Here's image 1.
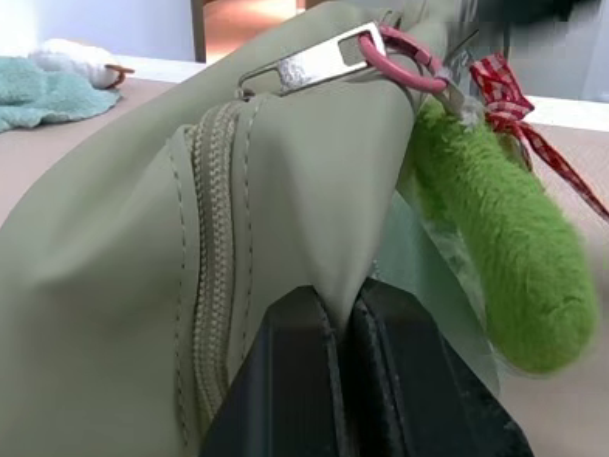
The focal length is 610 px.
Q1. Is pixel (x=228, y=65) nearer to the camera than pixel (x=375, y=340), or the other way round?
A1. pixel (x=375, y=340)

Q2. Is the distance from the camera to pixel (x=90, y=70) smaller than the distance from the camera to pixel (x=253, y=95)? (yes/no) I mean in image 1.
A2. no

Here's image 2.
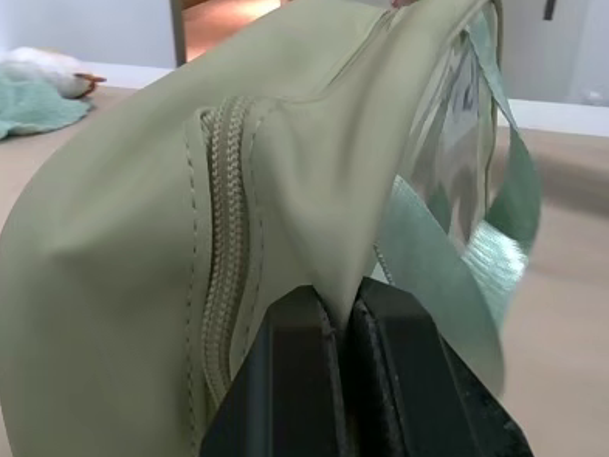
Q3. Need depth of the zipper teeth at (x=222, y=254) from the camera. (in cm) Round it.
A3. 11 cm

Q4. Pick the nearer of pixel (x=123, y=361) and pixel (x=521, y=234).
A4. pixel (x=123, y=361)

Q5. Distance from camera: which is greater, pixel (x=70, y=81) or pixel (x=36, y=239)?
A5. pixel (x=70, y=81)

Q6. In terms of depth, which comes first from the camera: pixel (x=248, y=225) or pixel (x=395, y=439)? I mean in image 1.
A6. pixel (x=395, y=439)

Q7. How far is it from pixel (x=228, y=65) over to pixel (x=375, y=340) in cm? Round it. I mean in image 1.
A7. 8 cm

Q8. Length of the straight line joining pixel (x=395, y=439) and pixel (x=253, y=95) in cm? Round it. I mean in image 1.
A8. 8 cm

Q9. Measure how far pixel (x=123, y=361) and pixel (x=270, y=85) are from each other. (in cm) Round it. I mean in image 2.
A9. 6 cm

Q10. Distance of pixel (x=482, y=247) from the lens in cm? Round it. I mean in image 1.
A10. 12 cm

